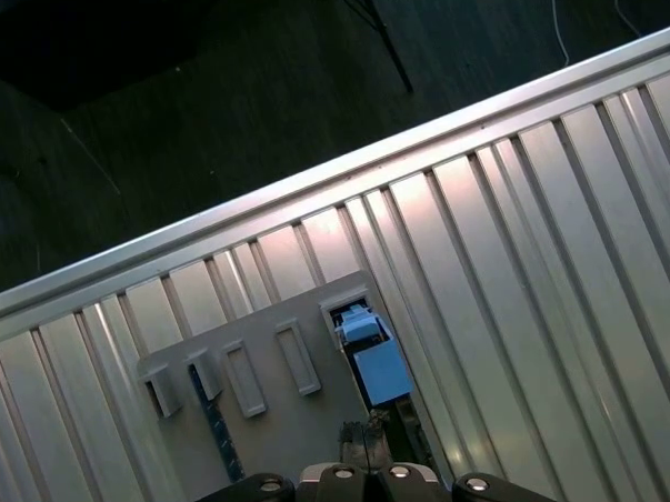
Query: Depth-wise, the surface at (201, 440) or the surface at (307, 3): which comes first?
A. the surface at (307, 3) B. the surface at (201, 440)
Result: B
Query: Could you estimate how far the surface at (461, 362) is from the camera?
A. 50.6 cm B. 35.9 cm C. 18.1 cm D. 25.5 cm
Result: B
Query: From this vantage point, how far off is the surface at (268, 384)?
A. 35.0 cm B. 22.0 cm
Result: A
Query: What depth does the camera see the surface at (107, 327) at?
A. 67.5 cm B. 233.3 cm C. 36.3 cm D. 125.5 cm
Result: C
Query: Let me check the distance from the surface at (307, 3) to the surface at (268, 384).
A. 48.0 cm B. 75.7 cm C. 188.4 cm D. 119.4 cm
Result: D
Query: Depth to the surface at (513, 267), please.
A. 73.9 cm B. 149.1 cm C. 36.6 cm D. 301.1 cm
Result: C
Query: distance camera the surface at (562, 362)
A. 59.3 cm B. 97.5 cm C. 36.0 cm
Result: C
Query: I need the actual distance from the surface at (461, 362) to the surface at (107, 327), not the on-screen one.
A. 53.4 cm B. 29.6 cm
Result: B
